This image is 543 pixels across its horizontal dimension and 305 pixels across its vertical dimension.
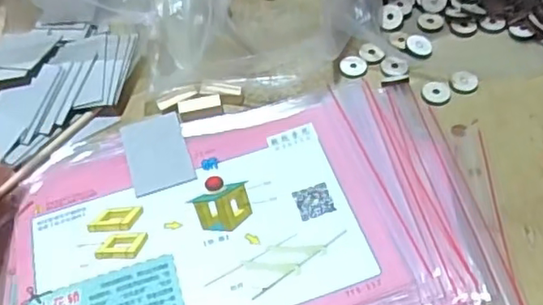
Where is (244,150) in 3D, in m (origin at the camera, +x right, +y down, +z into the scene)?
(-0.018, -0.001, 0.406)

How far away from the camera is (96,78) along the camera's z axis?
1.440 feet

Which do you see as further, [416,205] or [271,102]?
[271,102]

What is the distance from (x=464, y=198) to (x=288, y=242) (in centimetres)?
10.7

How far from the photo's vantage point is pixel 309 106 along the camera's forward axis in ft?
1.38

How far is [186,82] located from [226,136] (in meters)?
0.06

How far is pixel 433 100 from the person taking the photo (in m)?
0.42

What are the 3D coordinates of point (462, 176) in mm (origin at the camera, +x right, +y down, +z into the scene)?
(117, 15, 379)

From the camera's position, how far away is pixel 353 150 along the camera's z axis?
0.39 metres

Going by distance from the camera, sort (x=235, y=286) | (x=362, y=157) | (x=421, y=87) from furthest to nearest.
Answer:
(x=421, y=87) > (x=362, y=157) > (x=235, y=286)

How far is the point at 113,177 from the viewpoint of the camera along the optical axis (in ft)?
1.31

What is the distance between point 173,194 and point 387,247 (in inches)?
5.34

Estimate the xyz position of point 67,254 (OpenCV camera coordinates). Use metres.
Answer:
(-0.122, 0.061, 0.369)

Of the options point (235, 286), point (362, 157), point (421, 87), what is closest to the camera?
point (235, 286)

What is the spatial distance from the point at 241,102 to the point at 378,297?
170 millimetres

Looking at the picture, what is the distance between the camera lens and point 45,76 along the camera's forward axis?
17.31 inches

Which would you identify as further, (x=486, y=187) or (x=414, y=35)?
(x=414, y=35)

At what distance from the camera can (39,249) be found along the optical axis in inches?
14.73

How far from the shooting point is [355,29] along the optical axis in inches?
17.66

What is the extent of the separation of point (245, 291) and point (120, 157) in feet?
0.43

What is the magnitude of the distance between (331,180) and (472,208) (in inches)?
3.33

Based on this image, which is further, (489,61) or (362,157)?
(489,61)

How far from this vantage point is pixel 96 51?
1.471ft
